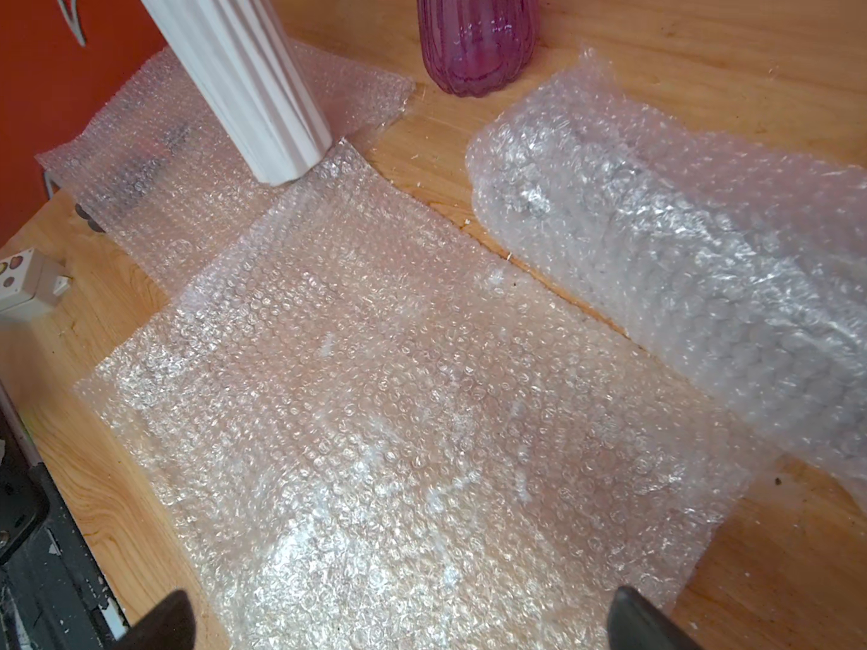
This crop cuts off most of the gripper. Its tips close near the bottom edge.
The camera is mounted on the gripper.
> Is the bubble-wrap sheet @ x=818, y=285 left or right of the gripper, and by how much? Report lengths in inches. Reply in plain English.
The lateral move that lines the hand up with the bubble-wrap sheet @ x=818, y=285 is 6.3 inches right.
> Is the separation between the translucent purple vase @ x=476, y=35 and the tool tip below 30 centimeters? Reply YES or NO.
NO.
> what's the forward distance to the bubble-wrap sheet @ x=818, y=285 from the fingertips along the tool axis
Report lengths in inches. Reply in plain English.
In the pointing direction, the distance still to close between the jaws and the bubble-wrap sheet @ x=818, y=285 is 3.9 inches.
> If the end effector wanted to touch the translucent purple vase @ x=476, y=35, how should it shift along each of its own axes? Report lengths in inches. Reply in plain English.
In the end effector's own frame, reaching the translucent purple vase @ x=476, y=35 takes a move of 2.4 inches right, 6.6 inches up and 15.7 inches forward.
